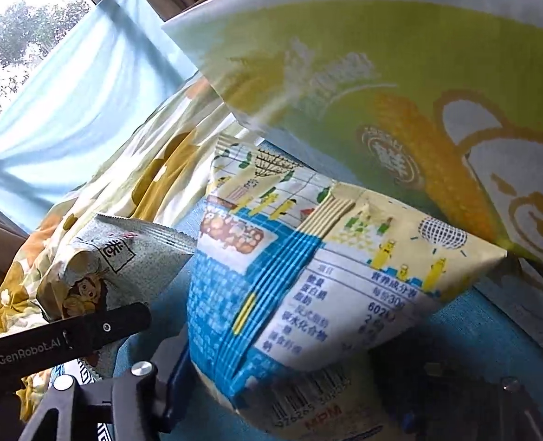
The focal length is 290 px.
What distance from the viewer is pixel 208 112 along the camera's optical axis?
780 mm

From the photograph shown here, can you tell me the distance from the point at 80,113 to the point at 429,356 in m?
1.546

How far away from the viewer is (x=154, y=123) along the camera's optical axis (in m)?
0.888

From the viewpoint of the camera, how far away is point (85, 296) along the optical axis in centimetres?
15.1

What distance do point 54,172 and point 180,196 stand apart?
1.092m

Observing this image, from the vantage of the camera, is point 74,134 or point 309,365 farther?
point 74,134

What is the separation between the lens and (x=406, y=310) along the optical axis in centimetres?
6.0

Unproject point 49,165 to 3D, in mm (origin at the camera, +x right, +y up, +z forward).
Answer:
(-1139, 305, 1124)

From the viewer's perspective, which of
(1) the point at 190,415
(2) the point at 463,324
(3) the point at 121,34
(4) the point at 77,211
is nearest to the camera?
(2) the point at 463,324

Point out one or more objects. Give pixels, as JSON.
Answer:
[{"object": "chip bag", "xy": [113, 267]}]

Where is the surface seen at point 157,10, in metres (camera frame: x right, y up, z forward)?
(-0.504, 0.920, 0.923)

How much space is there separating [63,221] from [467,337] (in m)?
1.189

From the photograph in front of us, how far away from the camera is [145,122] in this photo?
1087 mm

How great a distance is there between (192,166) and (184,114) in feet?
0.890

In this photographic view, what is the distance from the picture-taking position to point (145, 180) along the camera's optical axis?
753mm

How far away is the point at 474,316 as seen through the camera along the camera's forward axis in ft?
0.383

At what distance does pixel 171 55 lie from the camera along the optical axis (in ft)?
3.980

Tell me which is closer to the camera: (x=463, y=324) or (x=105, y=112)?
(x=463, y=324)
